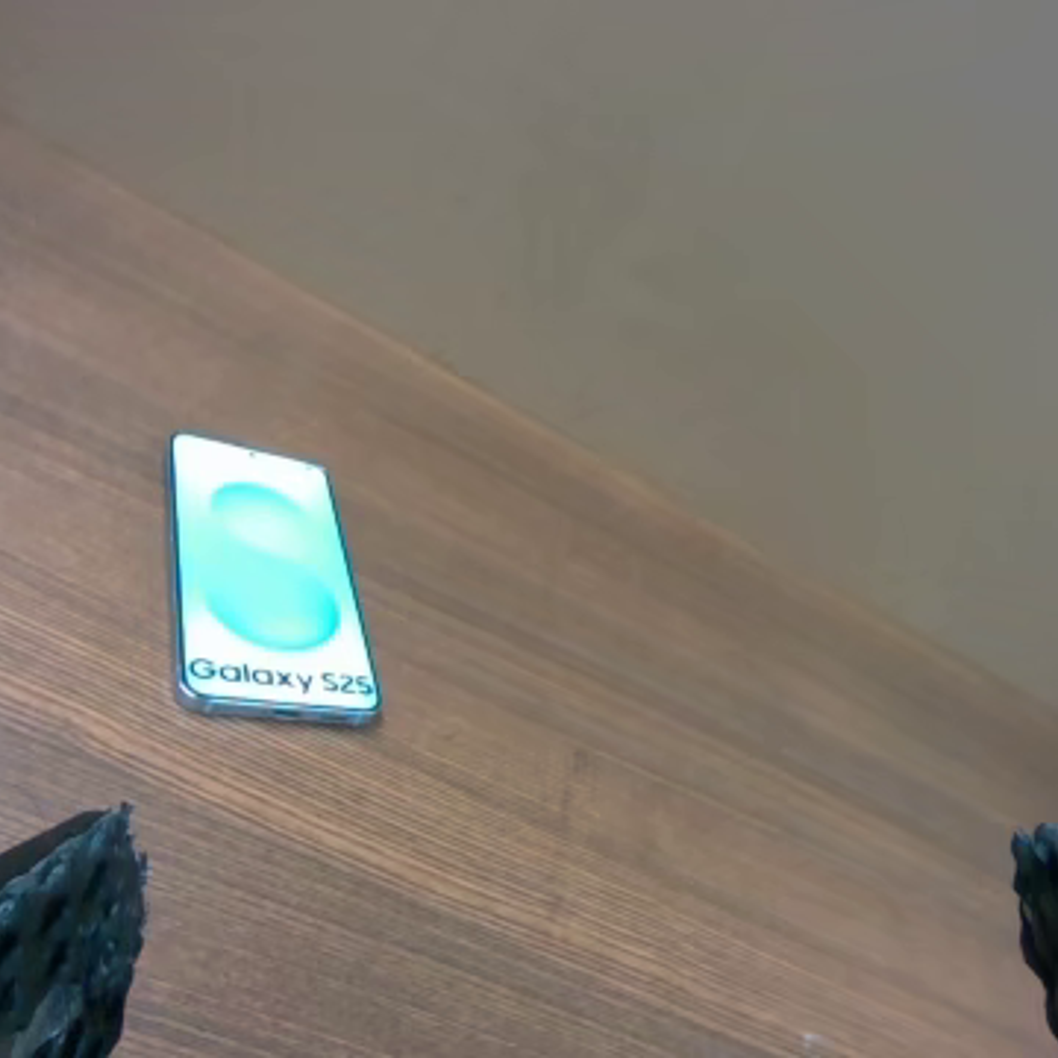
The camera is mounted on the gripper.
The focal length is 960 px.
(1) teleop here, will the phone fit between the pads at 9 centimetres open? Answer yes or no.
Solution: yes
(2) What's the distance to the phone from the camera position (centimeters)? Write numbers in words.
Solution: thirty-four centimetres
